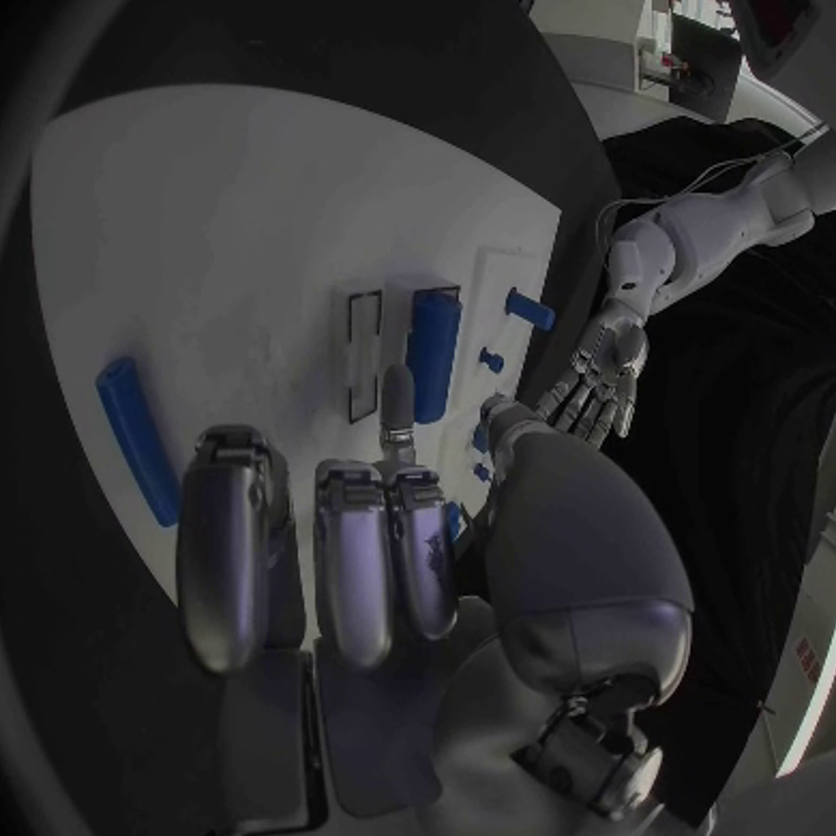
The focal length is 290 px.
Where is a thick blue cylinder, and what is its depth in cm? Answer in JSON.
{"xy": [436, 316], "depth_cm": 15.6}
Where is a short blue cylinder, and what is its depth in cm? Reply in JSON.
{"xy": [519, 305], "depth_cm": 25.4}
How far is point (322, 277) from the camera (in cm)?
11.9
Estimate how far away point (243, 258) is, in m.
0.086
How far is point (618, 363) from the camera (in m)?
0.321
